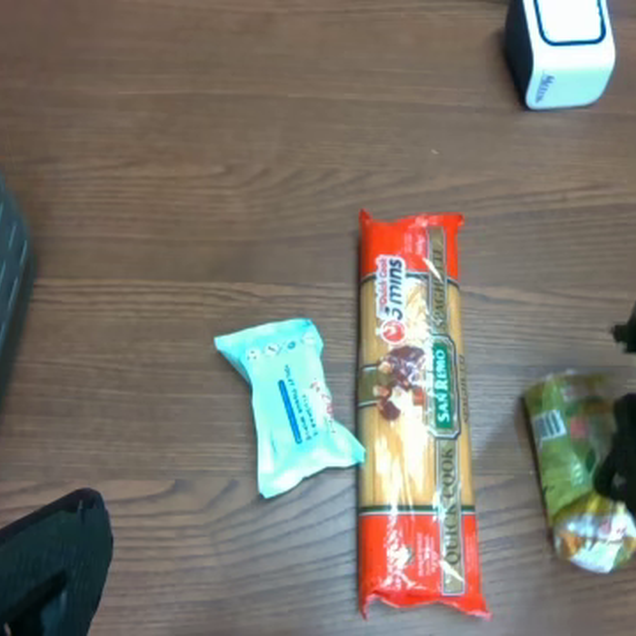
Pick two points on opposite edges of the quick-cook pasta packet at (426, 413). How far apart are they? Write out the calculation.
Actual size ≈ 8.0 cm
Edges: (359, 414), (467, 413)
Size in the image = √((467 − 359)² + (414 − 413)²) = 108 px
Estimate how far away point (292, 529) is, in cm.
41.0
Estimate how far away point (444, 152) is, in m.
0.564
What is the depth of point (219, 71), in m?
0.571
